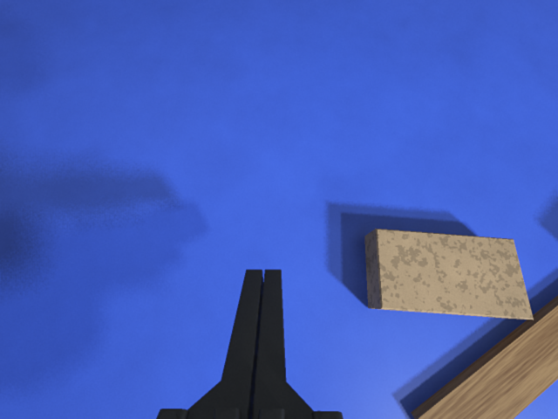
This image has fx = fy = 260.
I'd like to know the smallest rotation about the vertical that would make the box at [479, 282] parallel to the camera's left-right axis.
4 deg
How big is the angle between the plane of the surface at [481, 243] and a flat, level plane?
0 deg
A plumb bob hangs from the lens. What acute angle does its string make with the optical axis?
20 deg
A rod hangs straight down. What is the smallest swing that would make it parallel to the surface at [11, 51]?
90 deg
